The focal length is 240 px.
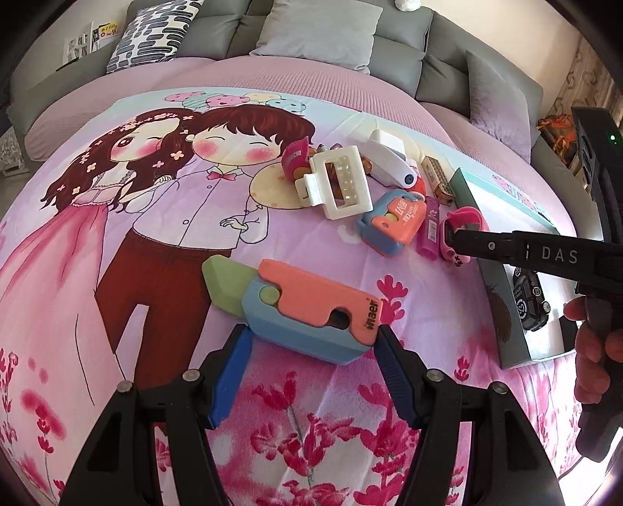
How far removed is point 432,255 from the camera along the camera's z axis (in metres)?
0.18

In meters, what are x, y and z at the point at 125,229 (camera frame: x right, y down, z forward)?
(-0.134, -0.028, 0.134)

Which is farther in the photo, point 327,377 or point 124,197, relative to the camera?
point 124,197

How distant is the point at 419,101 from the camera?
74.3cm

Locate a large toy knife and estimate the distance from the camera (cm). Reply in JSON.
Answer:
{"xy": [307, 299], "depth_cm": 11.8}

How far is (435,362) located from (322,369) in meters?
0.07

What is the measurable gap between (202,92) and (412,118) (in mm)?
424

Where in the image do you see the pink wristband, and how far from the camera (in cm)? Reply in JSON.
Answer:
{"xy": [465, 217], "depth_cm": 16.9}

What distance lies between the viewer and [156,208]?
151 mm

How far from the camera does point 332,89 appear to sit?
0.40m

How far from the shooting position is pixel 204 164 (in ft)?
0.62

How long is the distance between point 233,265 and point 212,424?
9.1 centimetres

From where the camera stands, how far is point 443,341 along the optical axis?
14.0 centimetres

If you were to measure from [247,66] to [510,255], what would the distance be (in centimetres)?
67.7

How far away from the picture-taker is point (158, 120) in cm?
20.9

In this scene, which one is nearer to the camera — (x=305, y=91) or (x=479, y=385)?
(x=479, y=385)

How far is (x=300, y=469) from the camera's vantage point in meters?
0.09

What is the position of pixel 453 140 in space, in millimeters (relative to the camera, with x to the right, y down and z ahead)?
(391, -349, 502)

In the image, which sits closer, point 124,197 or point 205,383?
point 205,383
